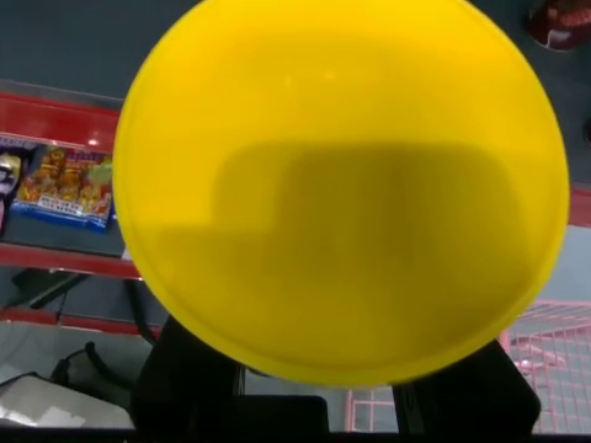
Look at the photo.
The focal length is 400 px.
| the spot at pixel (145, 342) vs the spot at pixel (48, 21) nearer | The spot at pixel (48, 21). |
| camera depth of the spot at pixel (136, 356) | 1084 millimeters. |
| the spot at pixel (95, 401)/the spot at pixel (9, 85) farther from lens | The spot at pixel (95, 401). |
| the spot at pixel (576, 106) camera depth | 444 millimeters. |
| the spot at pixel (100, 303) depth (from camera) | 1053 millimeters. |
